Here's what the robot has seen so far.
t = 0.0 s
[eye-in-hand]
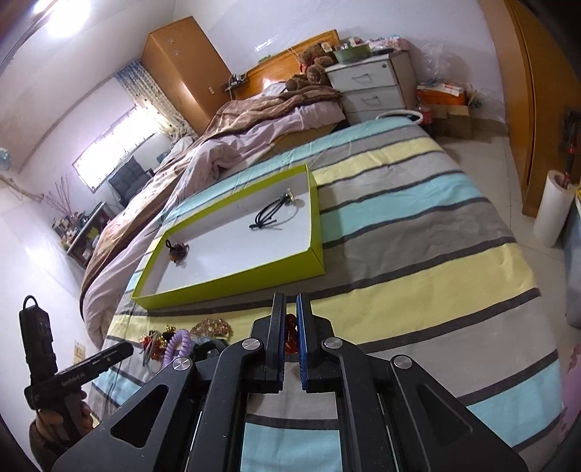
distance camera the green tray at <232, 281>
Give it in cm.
19.8

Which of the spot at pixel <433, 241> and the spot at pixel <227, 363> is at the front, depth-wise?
spot at pixel <227, 363>

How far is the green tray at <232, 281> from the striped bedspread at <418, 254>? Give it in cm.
16.1

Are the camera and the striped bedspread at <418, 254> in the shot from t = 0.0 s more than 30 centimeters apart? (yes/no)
No

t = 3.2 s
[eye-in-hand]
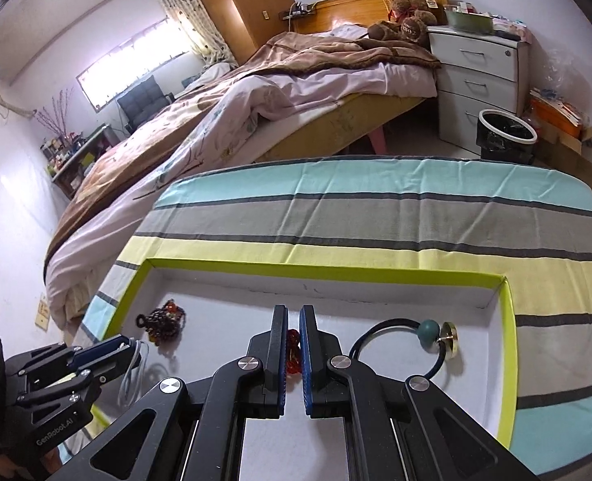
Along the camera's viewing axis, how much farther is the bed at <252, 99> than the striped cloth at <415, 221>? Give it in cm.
41.2

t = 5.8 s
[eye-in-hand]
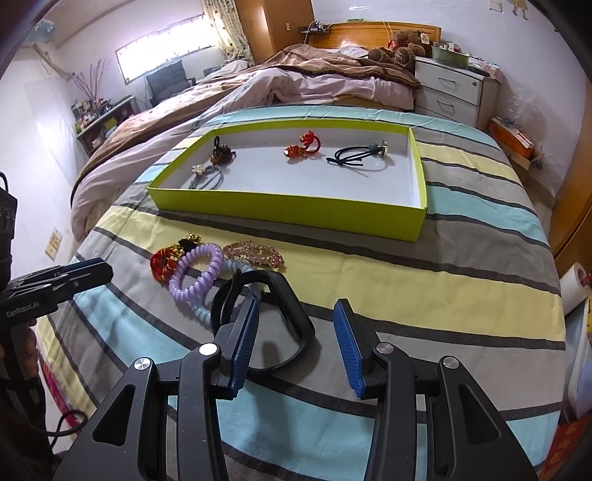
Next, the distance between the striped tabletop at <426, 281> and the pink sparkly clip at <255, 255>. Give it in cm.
12.5

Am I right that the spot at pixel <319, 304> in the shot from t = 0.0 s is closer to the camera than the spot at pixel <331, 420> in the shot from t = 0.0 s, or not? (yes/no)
No

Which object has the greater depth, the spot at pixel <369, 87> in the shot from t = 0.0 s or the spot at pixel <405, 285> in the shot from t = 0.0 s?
spot at pixel <369, 87> in the shot from t = 0.0 s

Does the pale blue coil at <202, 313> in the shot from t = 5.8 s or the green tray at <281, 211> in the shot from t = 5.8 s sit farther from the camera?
green tray

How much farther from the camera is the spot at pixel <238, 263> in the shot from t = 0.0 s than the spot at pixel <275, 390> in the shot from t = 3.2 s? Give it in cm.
18.6

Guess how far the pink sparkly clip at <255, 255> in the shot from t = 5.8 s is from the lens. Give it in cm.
16.9

